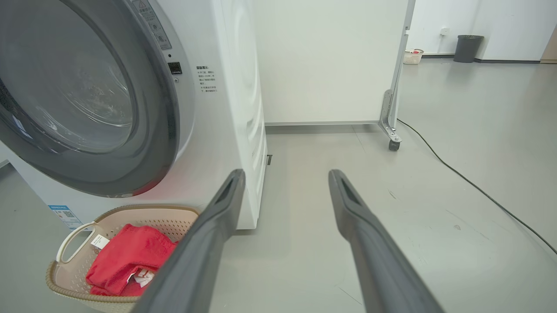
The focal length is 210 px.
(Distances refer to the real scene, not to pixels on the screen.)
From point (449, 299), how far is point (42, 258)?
1041mm

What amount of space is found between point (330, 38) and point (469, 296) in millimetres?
916

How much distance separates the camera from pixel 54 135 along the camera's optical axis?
0.42 m

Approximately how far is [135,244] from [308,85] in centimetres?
85.6

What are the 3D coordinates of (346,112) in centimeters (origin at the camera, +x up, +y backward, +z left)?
(28.9, -100.2, -32.6)

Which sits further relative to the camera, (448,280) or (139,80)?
(448,280)

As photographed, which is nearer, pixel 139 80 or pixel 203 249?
pixel 203 249

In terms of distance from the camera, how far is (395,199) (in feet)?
2.27

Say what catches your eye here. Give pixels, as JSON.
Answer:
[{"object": "cable", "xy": [478, 188]}]

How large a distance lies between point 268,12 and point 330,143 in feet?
1.97

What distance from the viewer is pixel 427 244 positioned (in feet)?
1.79

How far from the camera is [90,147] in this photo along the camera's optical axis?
0.43m

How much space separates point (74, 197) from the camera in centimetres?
51.8

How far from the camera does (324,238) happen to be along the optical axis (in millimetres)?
586

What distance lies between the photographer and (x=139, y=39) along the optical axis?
0.889ft

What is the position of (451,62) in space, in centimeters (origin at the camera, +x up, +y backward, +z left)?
(141.6, -260.8, -223.6)

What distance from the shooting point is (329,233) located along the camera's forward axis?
1.961ft

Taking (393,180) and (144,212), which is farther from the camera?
(393,180)
